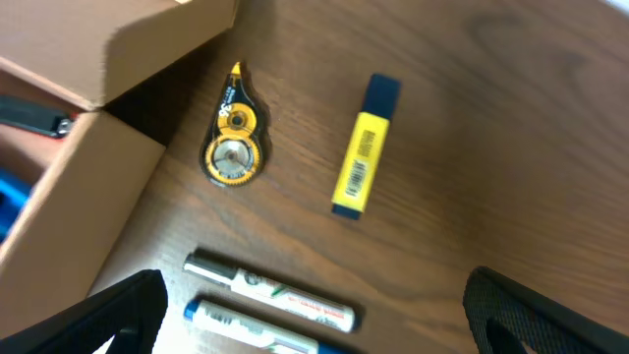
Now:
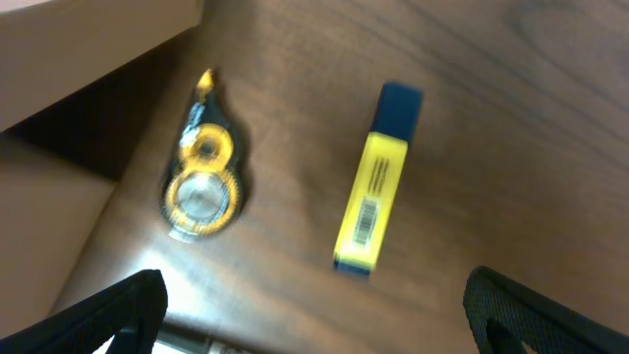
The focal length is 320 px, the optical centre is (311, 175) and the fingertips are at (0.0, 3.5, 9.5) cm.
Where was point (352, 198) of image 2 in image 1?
[346, 161]
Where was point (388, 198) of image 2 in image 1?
[374, 160]
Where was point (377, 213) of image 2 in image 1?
[365, 171]
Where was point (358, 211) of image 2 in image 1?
[350, 170]
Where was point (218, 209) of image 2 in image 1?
[244, 167]
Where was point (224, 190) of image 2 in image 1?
[249, 152]
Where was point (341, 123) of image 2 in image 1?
[339, 104]
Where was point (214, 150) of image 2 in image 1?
[242, 123]
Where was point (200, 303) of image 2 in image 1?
[229, 237]
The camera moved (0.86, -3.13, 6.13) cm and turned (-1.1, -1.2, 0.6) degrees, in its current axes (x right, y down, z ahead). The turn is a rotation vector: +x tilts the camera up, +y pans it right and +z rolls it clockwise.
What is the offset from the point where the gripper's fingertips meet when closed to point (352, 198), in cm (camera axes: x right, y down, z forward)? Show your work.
Match in image 1: (346, 161)
Lens distortion: small
Without the rotation = (346, 161) rotated by (1.1, 1.2, -0.6) degrees = (353, 154)
Parallax in y = 154 - 198 = -44 px
Pixels from centre = 154 - 175 = -21 px
Depth = (focal length · move down - pixels from centre · move ahead) / parallax = (320 · (-3.13) - (-21) · 6.13) / (-44) = (-1001.6 - (-128.73)) / (-44) = -872.87 / (-44) = 19.8 cm
Right of the camera = (x - centre x) · depth / focal length = (352 - 311) · 19.8 / 320 = 2.5 cm
Down from the camera = (y - centre y) · depth / focal length = (198 - 175) · 19.8 / 320 = 1.4 cm
Offset = (right, down, depth) - fingertips = (2.5, 1.4, 19.8) - (0.0, 3.5, 9.5) = (2.5, -2.1, 10.3) cm
Would closing now pinch that exact spot? no
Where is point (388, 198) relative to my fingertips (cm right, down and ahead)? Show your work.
Match in image 1: (374, 160)
Lens distortion: small
Without the rotation = (374, 160) rotated by (1.1, 1.2, -0.6) degrees = (381, 153)
Parallax in y = 153 - 198 = -45 px
Pixels from centre = 153 - 175 = -22 px
Depth = (focal length · move down - pixels from centre · move ahead) / parallax = (320 · (-3.13) - (-22) · 6.13) / (-45) = (-1001.6 - (-134.86)) / (-45) = -866.74 / (-45) = 19.3 cm
Right of the camera = (x - centre x) · depth / focal length = (388 - 311) · 19.3 / 320 = 4.6 cm
Down from the camera = (y - centre y) · depth / focal length = (198 - 175) · 19.3 / 320 = 1.4 cm
Offset = (right, down, depth) - fingertips = (4.6, 1.4, 19.3) - (0.0, 3.5, 9.5) = (4.6, -2.1, 9.8) cm
Would closing now pinch that exact spot? no
